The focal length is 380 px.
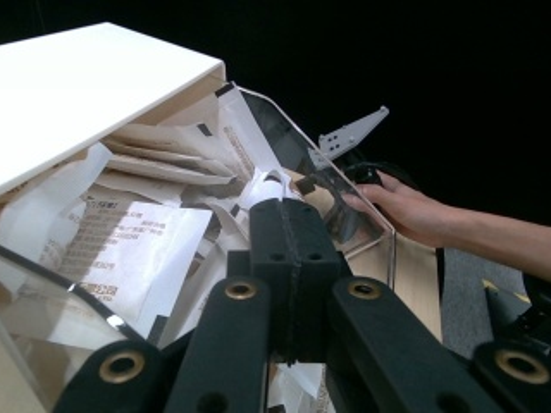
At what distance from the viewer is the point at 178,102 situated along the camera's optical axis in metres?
0.155

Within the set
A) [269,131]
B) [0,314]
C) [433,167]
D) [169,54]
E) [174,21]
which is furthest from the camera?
[174,21]

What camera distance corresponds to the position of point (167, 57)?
159 millimetres

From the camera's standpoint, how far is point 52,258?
10.3cm

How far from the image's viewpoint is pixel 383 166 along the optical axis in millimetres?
456

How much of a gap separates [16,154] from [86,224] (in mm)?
38

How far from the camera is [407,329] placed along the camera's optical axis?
0.062 meters

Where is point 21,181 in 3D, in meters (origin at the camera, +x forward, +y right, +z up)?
(0.082, -0.059, 0.006)

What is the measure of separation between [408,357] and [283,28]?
0.816 meters

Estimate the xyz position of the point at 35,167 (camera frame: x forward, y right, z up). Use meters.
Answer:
(0.084, -0.057, 0.009)

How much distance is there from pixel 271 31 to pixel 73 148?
0.777 m

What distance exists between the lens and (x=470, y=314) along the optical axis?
135.6 centimetres

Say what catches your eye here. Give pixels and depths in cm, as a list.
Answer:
- paper packets (130, 250): 11.0 cm

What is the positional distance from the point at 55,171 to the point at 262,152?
0.104m

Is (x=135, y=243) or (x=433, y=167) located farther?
(x=433, y=167)

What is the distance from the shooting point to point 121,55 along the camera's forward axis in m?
0.147

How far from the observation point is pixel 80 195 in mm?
107

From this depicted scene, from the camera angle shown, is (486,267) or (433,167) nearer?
(433,167)
